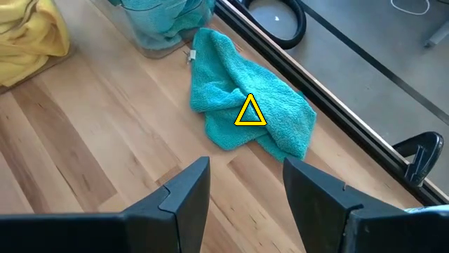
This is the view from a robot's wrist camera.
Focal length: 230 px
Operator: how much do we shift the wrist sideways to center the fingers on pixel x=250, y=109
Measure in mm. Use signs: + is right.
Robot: +21
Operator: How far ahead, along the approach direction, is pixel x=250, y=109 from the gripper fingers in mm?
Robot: 220
